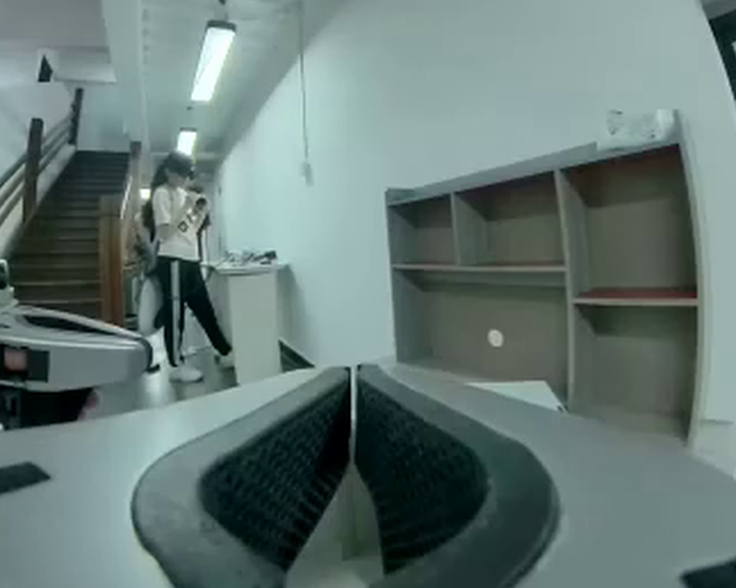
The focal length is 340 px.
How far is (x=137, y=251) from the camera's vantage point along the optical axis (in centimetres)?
205.1

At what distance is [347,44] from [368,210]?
88.8 cm

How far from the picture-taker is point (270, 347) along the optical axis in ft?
7.128

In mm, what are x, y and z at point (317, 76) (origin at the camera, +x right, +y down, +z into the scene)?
(-298, -1278, 1751)

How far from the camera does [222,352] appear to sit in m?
2.404

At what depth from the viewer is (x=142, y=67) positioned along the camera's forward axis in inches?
86.04

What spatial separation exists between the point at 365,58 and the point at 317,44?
0.611 m

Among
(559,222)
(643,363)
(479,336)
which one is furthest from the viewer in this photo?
(479,336)

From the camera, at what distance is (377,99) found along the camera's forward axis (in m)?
1.328

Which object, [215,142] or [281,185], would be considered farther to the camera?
[215,142]

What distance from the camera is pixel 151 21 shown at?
177.5cm

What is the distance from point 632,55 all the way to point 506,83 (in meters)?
0.354

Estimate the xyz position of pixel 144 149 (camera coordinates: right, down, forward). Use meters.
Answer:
(-3.040, -1.807, 3.825)

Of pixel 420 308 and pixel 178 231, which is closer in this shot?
pixel 420 308

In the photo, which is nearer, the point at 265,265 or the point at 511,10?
the point at 511,10

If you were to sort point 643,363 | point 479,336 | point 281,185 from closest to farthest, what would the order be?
point 643,363 → point 479,336 → point 281,185

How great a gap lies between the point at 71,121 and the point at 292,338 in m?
5.242

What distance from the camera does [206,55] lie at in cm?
189.4

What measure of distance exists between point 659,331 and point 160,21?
3257 millimetres

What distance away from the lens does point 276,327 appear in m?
2.198

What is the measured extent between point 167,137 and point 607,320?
5031mm

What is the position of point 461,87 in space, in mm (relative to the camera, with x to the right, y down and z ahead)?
(312, -645, 949)

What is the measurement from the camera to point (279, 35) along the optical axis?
2160 millimetres
